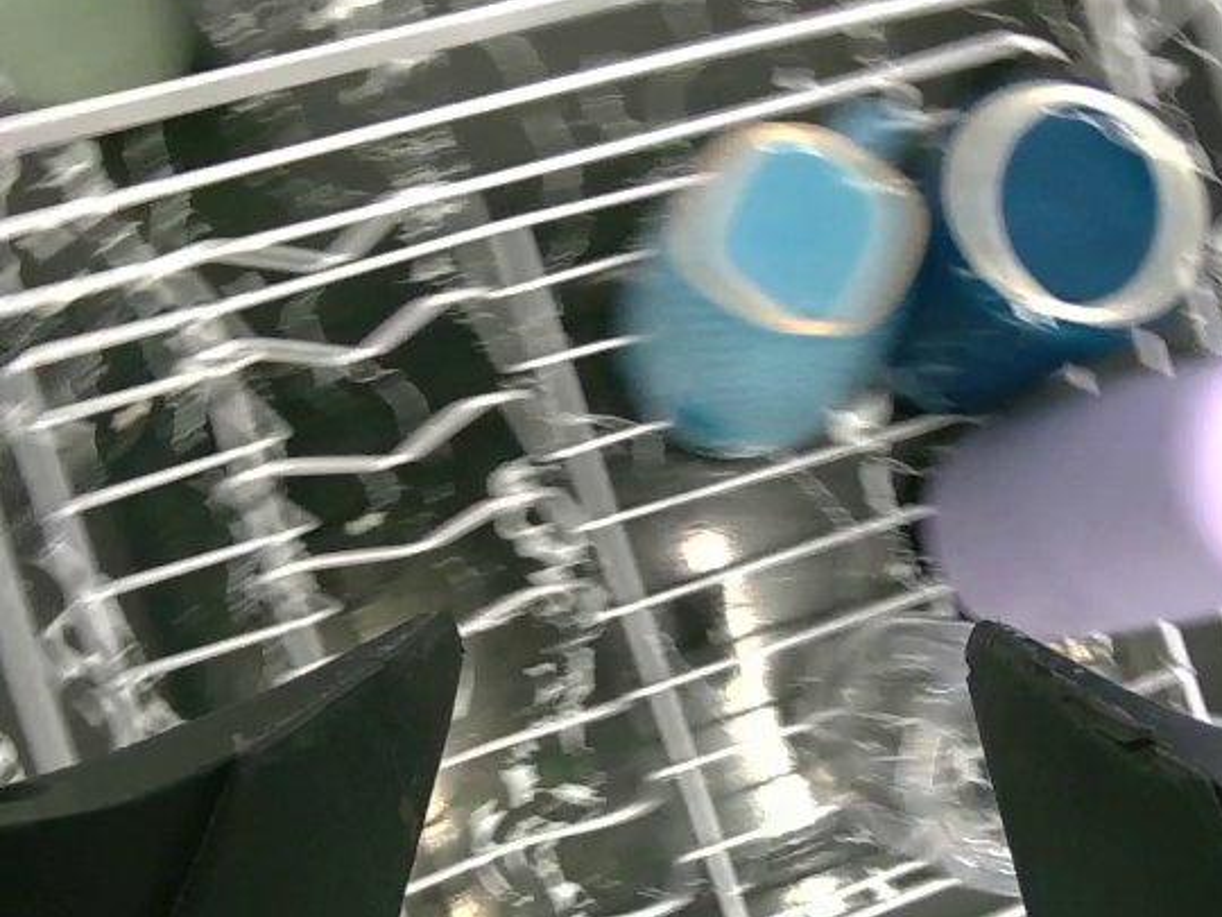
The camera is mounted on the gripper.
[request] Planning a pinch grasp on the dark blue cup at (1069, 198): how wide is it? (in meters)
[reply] 0.075 m.
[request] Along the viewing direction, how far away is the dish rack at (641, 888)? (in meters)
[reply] 0.328 m.
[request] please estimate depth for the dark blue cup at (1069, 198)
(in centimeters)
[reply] 25.0 cm.
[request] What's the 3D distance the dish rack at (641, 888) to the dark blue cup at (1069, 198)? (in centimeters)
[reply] 27.4 cm.
